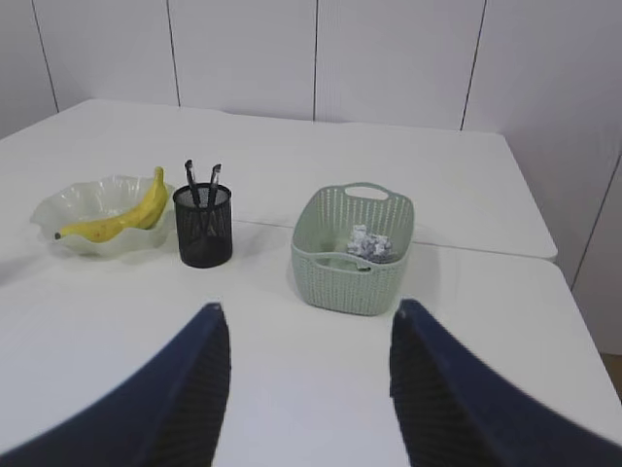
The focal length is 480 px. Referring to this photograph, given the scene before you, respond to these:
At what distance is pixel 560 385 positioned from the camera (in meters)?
0.531

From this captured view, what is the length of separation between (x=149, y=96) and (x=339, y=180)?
0.755 meters

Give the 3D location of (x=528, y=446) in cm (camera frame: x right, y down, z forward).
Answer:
(2.8, 3.0, 6.2)

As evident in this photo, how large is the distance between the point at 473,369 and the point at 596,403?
536 mm

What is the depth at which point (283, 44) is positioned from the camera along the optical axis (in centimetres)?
125.0

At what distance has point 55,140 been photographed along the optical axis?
3.788 ft

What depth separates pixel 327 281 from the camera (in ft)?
1.959

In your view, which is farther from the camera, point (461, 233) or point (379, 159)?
point (379, 159)

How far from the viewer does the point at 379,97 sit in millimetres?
1267

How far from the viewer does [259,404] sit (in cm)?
49.9

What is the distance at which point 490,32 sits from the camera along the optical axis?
3.699 feet

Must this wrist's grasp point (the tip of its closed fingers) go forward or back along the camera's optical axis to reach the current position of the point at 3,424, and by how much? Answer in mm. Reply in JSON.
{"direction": "forward", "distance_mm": 351}

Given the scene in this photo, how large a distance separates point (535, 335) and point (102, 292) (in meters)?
0.572

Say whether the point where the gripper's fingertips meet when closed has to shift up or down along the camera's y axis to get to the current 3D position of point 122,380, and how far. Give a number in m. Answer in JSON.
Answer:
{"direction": "down", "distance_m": 0.156}

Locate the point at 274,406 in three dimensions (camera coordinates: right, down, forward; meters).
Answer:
(-0.040, 0.199, 0.498)

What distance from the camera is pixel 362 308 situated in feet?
2.011

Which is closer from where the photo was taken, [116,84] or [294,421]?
[294,421]

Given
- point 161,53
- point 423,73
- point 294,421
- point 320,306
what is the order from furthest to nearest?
1. point 161,53
2. point 423,73
3. point 320,306
4. point 294,421

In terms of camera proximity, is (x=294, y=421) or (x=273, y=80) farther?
(x=273, y=80)

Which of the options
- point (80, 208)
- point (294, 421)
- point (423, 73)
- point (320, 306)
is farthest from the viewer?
point (423, 73)

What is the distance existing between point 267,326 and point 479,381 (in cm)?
54.0

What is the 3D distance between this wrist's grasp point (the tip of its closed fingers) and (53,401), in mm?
491

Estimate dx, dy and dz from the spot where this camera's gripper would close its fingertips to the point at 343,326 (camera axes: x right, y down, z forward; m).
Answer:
(0.040, 0.116, 0.483)

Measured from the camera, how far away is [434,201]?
0.913m

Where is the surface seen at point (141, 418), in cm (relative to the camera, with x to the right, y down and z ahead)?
(-2.5, 2.9, 7.0)

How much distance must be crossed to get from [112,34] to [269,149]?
0.619 metres

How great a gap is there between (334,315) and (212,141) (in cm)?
68.5
